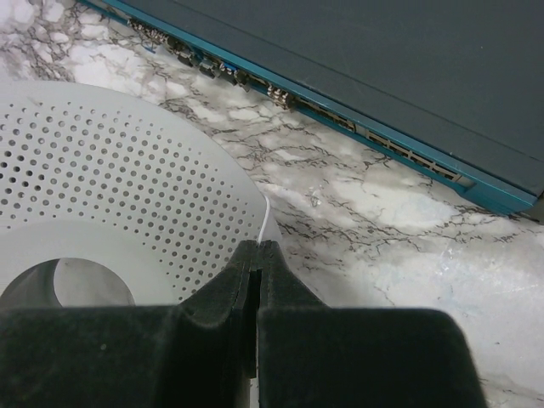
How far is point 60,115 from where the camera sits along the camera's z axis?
0.441 ft

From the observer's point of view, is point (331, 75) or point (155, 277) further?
point (331, 75)

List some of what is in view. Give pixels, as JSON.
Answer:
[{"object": "white wire", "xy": [266, 216]}]

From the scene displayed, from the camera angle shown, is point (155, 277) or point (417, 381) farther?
point (155, 277)

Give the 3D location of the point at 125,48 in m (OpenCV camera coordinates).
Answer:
(-0.134, -0.142, 0.297)

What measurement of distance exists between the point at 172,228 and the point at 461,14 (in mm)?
187

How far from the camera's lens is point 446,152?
0.553 feet

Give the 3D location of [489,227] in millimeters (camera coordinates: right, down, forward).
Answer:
(128, 13, 196)

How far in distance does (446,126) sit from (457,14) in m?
0.06

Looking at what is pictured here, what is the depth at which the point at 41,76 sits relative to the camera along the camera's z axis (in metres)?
0.32

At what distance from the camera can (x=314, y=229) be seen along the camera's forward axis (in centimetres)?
22.5

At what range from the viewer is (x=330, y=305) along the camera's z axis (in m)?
0.21

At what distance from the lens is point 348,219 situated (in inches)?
8.66

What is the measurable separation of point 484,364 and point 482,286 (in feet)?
0.14

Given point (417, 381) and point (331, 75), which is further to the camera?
point (331, 75)

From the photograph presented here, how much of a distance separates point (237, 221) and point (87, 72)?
0.25 m

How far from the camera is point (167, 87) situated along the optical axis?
278mm

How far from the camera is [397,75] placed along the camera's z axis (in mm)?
182
